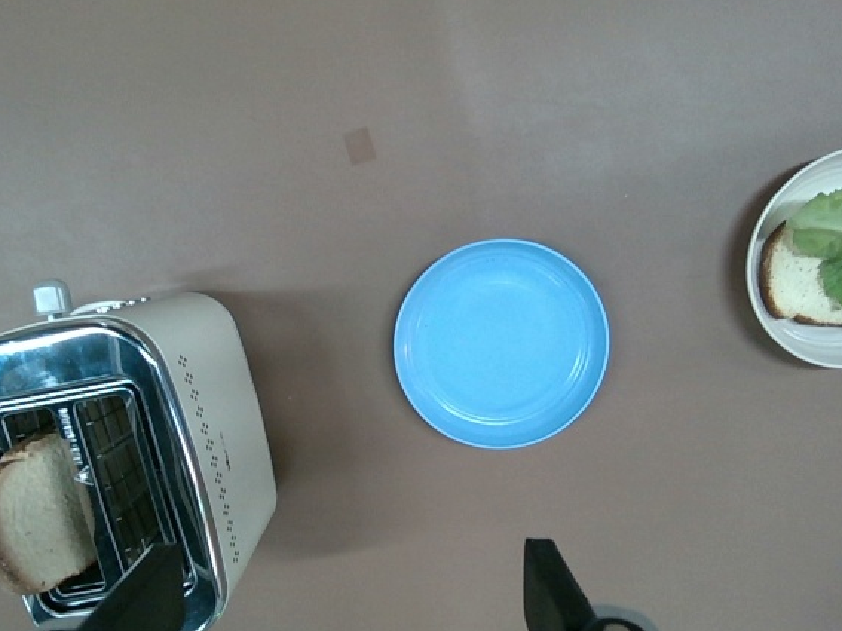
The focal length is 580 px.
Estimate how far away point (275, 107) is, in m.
0.52
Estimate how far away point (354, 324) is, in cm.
55.6
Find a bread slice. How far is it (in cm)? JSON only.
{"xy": [27, 505], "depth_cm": 37.7}
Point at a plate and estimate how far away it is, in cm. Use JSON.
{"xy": [502, 331], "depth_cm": 54.3}
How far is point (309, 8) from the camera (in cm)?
50.8
